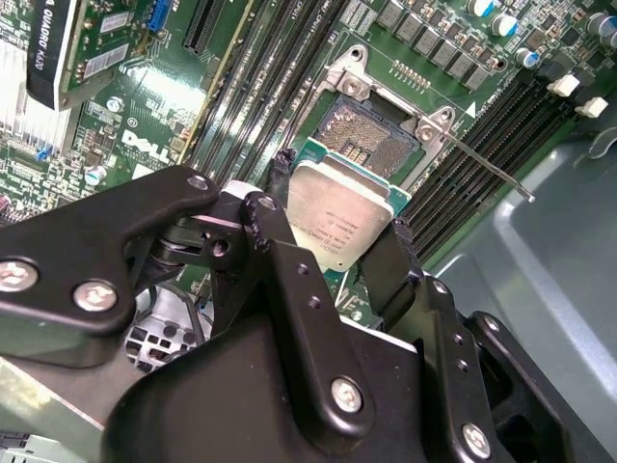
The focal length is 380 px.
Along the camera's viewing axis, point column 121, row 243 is 7.4 cm out.
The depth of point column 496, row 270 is 20.8 cm.
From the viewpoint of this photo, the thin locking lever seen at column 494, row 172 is 21.0 cm away.
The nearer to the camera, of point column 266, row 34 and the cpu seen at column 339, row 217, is the cpu seen at column 339, row 217.
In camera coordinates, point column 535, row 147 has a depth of 20.1 cm.
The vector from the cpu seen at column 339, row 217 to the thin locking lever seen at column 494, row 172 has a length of 11.4 cm.
